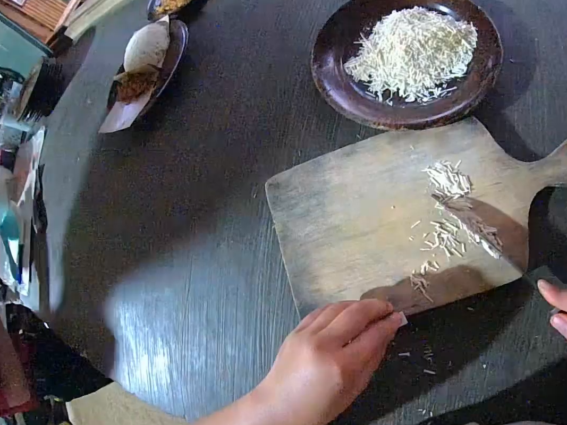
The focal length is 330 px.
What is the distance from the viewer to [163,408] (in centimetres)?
37.5

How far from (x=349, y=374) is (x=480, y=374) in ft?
0.431

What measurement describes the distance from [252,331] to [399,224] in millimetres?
186

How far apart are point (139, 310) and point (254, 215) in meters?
0.226

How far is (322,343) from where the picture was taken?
0.206m

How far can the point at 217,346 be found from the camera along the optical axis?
344mm

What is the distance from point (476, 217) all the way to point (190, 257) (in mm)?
309

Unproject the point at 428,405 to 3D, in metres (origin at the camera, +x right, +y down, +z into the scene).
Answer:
(0.125, 0.178, 0.239)

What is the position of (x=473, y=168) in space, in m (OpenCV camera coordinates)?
(0.158, -0.041, 0.241)

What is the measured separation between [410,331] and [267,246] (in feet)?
0.533

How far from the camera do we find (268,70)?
1.200 ft

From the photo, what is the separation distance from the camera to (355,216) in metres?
0.281

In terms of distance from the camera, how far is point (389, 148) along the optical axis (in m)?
0.275

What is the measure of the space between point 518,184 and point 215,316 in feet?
1.094

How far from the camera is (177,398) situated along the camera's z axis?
365 mm

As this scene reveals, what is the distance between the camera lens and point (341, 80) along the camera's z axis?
0.312 metres

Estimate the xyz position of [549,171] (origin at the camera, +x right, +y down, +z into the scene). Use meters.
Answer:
(0.223, -0.042, 0.210)

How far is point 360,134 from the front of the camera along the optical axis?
30.9 centimetres
